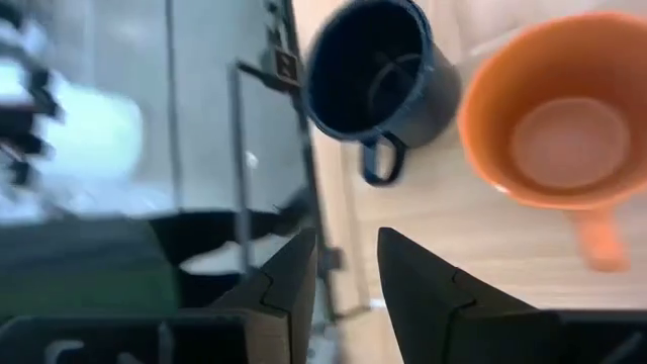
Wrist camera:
* **depth of point (109,166):** 2.455 m
* **the black mug at pixel (379,75) observed depth:** 0.292 m
* **depth of the orange mug at pixel (561,120):** 0.214 m
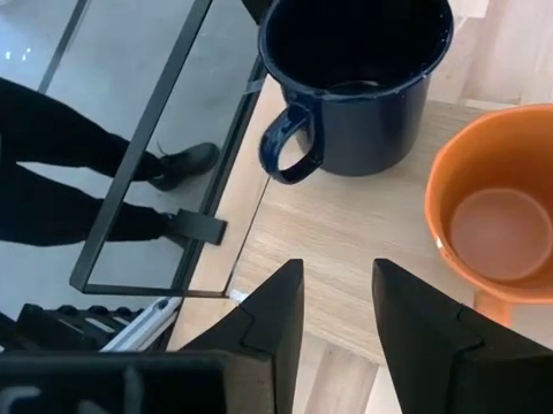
* **depth of point (99,38):** 1.834 m
* **point (188,286) observed depth:** 0.365 m
* **depth of point (429,161):** 0.262 m
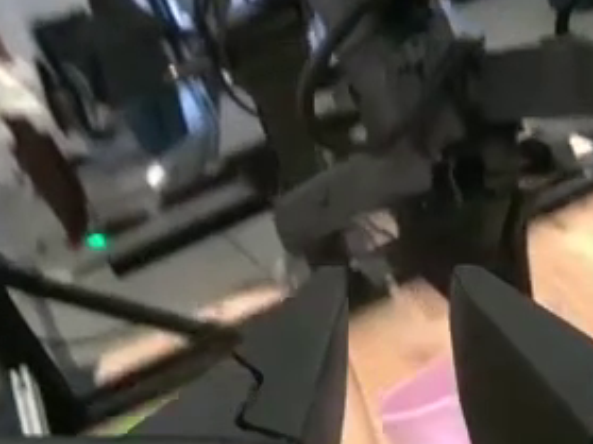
* **depth of the purple mug at pixel (428,428):** 0.244 m
* **point (230,160) observed depth:** 1.296 m
* **depth of point (347,7):** 0.300 m
